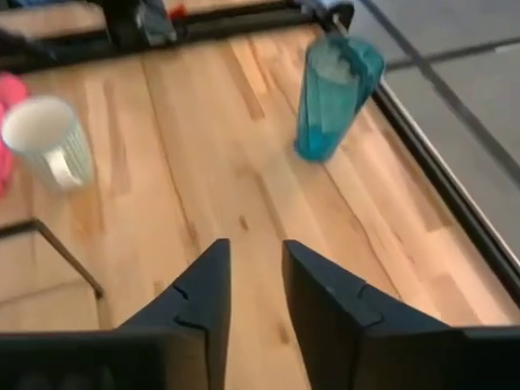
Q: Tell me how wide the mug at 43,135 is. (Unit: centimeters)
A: Just about 7.9 cm.
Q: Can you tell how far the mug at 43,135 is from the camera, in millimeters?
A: The depth is 421 mm.
